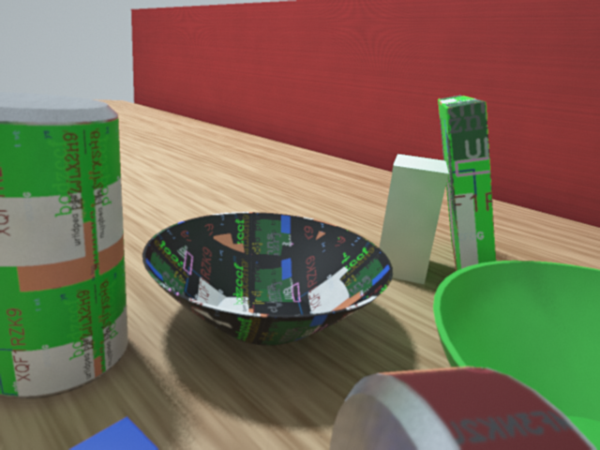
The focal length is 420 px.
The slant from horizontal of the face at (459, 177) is 90°.
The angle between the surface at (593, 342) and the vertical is 43°.
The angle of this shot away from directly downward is 70°.
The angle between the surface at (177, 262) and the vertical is 42°.
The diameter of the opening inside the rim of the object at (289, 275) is 0.14 metres.
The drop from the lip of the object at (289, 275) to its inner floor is 0.04 metres.
